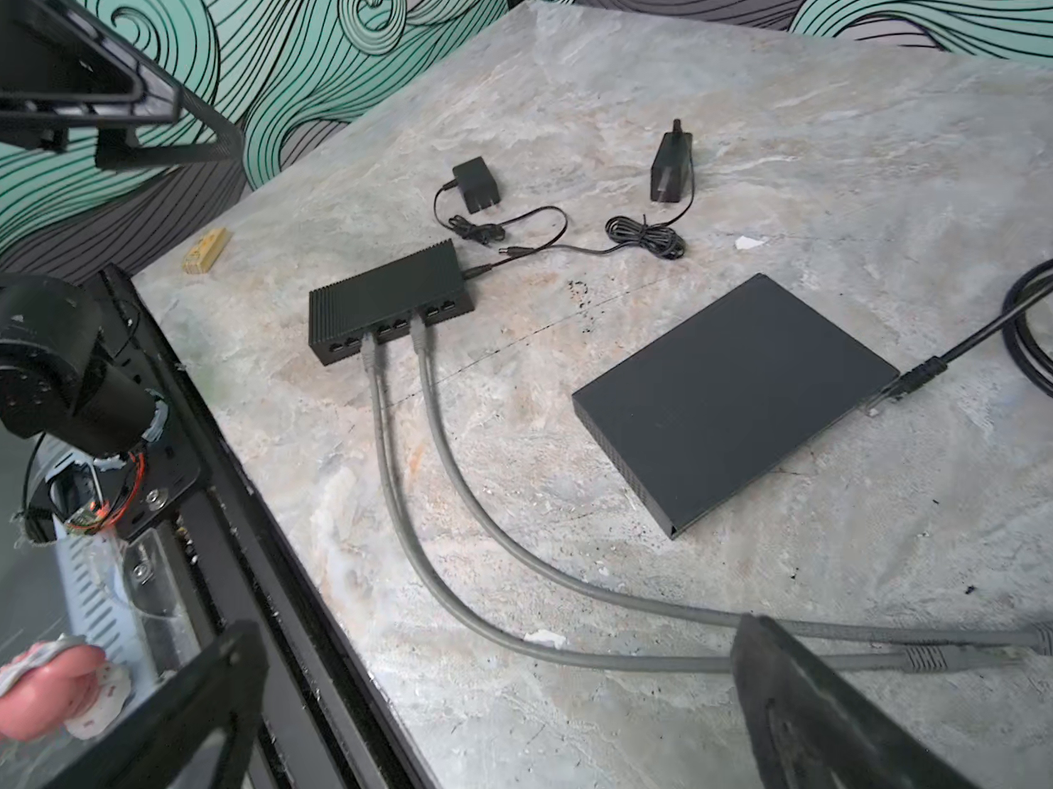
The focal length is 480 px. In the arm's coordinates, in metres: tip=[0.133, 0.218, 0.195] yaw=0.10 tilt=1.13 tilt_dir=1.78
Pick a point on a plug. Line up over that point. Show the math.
Plug: pixel (671, 168)
Where the gripper would land: (578, 714)
Error right in the image ~ 0.120 m
Error up in the image ~ 0.360 m
Image right, in the arm's axes = (cos(yaw), sin(yaw)) = (cos(0.10), sin(0.10)) = (0.995, 0.100)
Image up, in the arm's axes = (-sin(yaw), cos(yaw)) = (-0.100, 0.995)
Move = error right * image right + error up * image up = 0.120 * (0.995, 0.100) + 0.360 * (-0.100, 0.995) = (0.083, 0.370) m
New position = tip + move = (0.133, 0.218) + (0.083, 0.370) = (0.216, 0.588) m
Length of the move = sqrt(0.083**2 + 0.370**2) = 0.379 m
Lined up before moving (within 0.02 m)? 0.379 >= 0.02, so no
